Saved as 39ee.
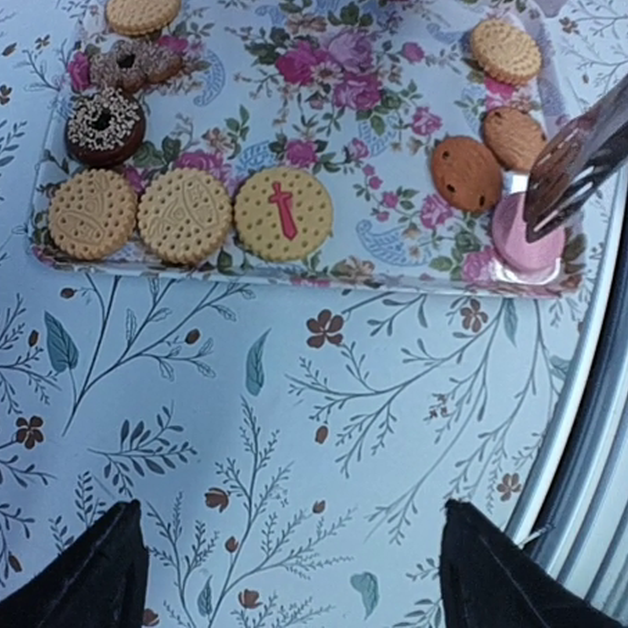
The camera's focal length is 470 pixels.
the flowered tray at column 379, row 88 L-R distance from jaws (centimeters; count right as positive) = 5
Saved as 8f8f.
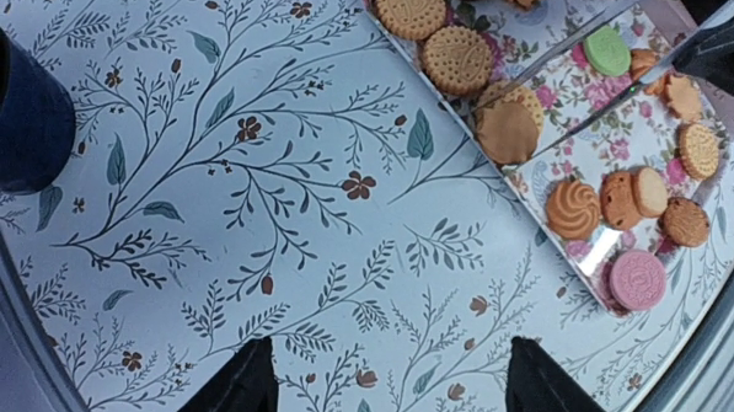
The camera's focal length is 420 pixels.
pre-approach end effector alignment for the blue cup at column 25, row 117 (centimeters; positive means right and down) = [-20, -3]
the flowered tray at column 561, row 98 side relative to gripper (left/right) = right
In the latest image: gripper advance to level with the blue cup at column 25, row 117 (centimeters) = 9
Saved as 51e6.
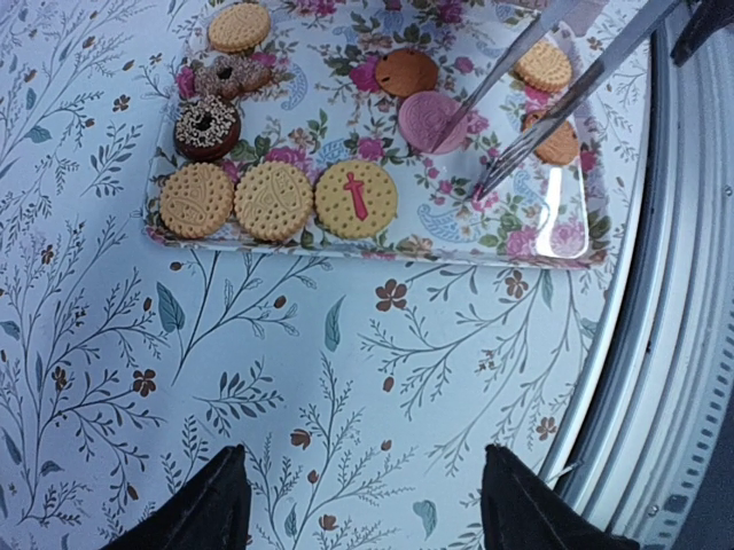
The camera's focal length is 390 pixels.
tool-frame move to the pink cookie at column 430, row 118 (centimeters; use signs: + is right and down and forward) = [4, -7, 19]
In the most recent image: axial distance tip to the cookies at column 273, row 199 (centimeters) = 15
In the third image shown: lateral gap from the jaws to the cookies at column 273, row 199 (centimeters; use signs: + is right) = -5
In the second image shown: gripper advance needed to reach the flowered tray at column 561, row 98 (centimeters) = 21
